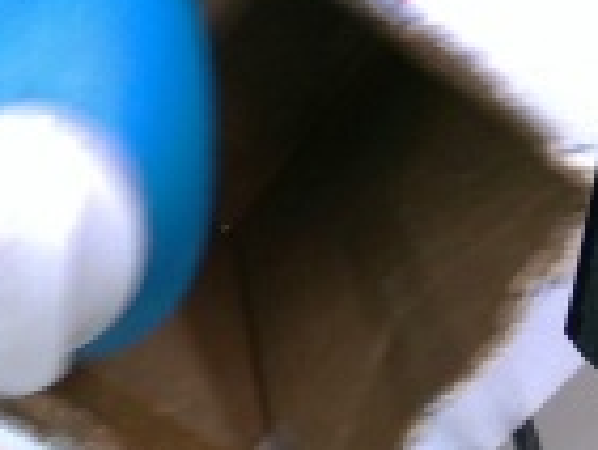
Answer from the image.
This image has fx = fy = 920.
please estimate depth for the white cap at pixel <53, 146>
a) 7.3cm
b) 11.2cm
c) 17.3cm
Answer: b
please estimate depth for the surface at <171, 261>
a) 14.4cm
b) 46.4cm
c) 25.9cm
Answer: a
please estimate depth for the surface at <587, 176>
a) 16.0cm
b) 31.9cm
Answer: a
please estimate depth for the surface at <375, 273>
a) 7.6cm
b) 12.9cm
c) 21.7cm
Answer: c
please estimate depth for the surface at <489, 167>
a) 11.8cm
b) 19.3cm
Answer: b
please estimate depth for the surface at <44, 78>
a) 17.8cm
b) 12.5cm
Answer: b
